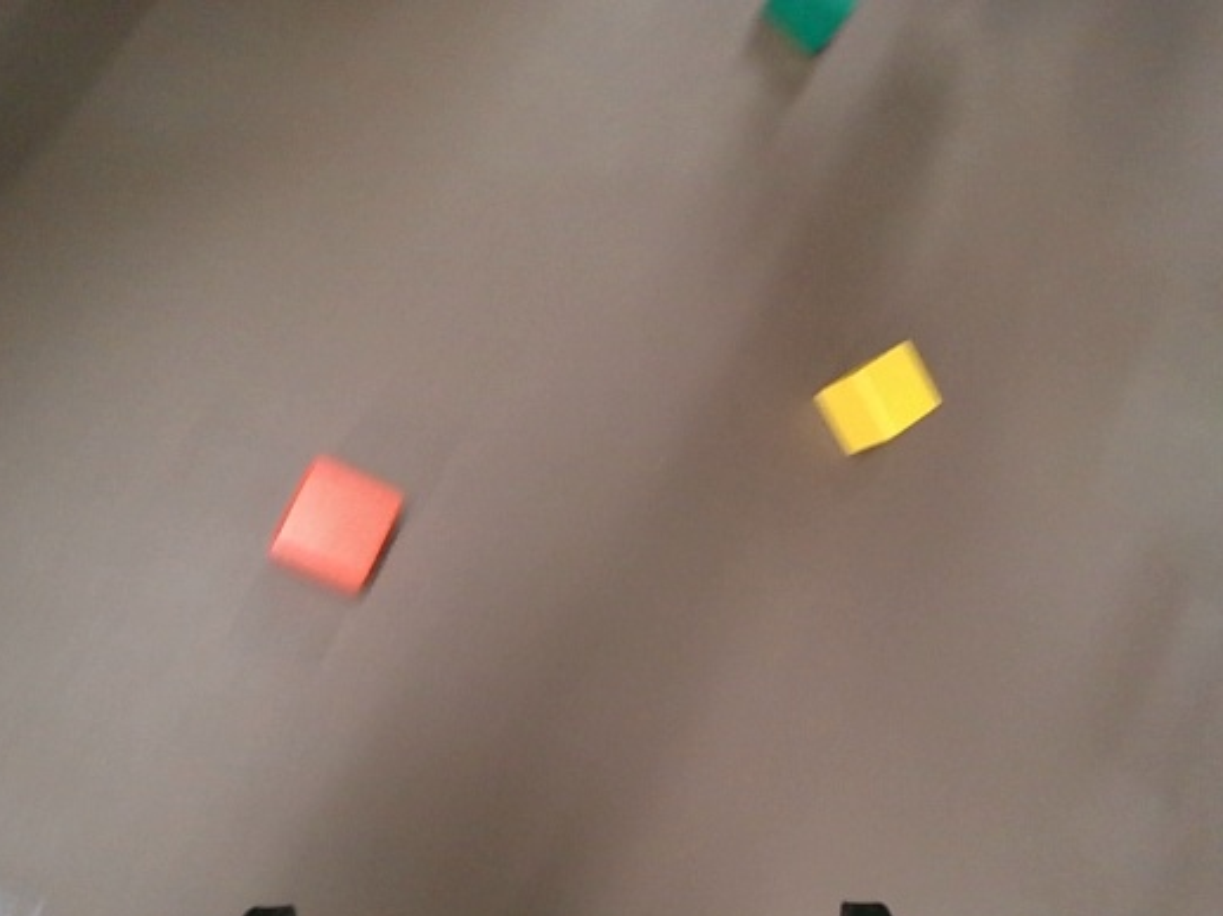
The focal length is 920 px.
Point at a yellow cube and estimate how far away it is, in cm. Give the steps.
Position in the image: (876, 401)
Opposite edges: (832, 427), (926, 373)
Apparent span = sqrt((926 - 832)^2 + (427 - 373)^2) = 108 px
True span: about 7.1 cm
Depth = focal length * true span / apparent span = 920 * 7.1 / 108 = 60.5 cm
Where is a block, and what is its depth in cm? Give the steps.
Position in the image: (341, 514)
Opposite edges: (311, 576), (361, 474)
Apparent span = sqrt((361 - 311)^2 + (576 - 474)^2) = 114 px
True span: about 6.0 cm
Depth = focal length * true span / apparent span = 920 * 6.0 / 114 = 48.4 cm
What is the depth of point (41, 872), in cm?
44.7
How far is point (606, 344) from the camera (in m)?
0.581
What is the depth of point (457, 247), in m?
0.552
